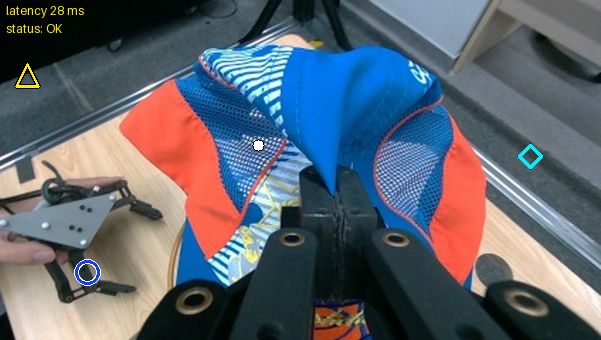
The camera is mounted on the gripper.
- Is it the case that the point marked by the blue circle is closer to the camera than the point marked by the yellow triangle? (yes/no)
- yes
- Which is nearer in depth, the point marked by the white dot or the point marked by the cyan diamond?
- the point marked by the white dot
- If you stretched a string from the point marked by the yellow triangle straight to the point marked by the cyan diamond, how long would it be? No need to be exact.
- 2.2 m
